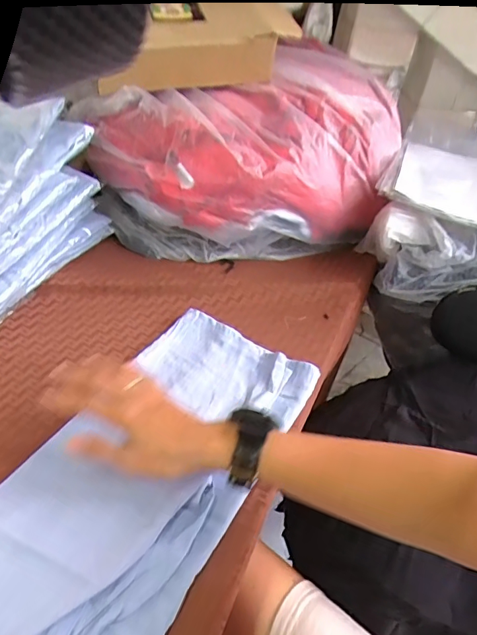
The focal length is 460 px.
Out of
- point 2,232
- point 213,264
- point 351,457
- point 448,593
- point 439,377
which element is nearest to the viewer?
point 351,457

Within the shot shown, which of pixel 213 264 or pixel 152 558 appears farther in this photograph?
pixel 213 264

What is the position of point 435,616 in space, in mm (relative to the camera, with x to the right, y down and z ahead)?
(209, 317, 487)

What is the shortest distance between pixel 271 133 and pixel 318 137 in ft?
0.251

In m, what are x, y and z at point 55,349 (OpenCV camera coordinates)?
(-0.242, 0.042, 0.607)

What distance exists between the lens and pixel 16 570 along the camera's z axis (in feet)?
1.251

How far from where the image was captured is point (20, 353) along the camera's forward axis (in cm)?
59.3

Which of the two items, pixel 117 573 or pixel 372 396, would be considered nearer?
pixel 117 573

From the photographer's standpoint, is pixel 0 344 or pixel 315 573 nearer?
pixel 315 573

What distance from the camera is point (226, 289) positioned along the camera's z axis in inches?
28.26

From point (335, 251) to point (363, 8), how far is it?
42.5 cm

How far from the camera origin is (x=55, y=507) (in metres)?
0.426

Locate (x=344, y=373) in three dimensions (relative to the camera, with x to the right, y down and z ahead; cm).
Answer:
(31.5, 16.6, 136.3)

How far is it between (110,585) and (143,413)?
5.56 inches

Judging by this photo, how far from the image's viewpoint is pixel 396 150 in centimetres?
82.4

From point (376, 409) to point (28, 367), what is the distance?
45.3 centimetres

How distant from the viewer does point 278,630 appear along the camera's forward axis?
0.480m

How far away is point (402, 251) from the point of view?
708 mm

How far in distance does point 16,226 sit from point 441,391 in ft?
1.945

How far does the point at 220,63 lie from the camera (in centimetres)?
69.1

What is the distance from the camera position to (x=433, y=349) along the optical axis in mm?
702

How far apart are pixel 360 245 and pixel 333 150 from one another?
17.5 centimetres

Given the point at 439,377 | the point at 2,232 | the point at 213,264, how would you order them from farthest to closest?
the point at 213,264, the point at 439,377, the point at 2,232
